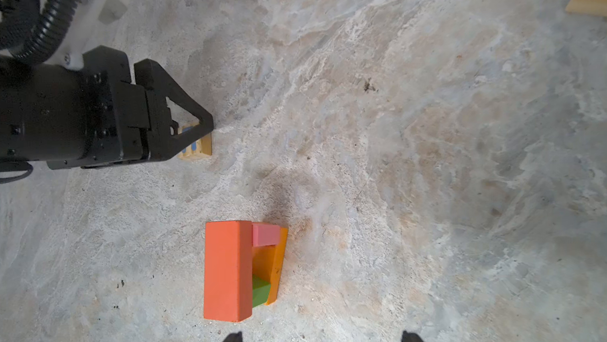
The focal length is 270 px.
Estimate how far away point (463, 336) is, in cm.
17.4
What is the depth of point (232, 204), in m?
0.25
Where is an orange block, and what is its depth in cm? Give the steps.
Location: (228, 235)
Opposite edges: (205, 270), (251, 271)
Apparent span = √((251 − 205)² + (271 − 270)²) = 46 px
True span ≈ 3.1 cm
Depth = focal length × true span ÷ apparent span = 270 × 3.1 ÷ 46 = 18.2 cm
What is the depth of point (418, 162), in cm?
19.4
